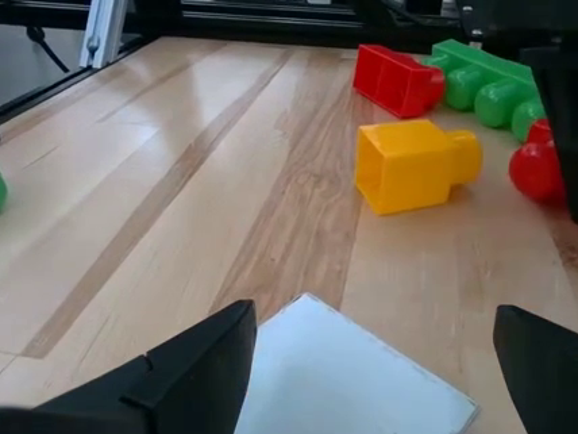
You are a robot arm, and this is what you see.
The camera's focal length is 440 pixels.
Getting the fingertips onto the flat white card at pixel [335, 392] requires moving 11 mm to the left, 18 mm down and 5 mm back.
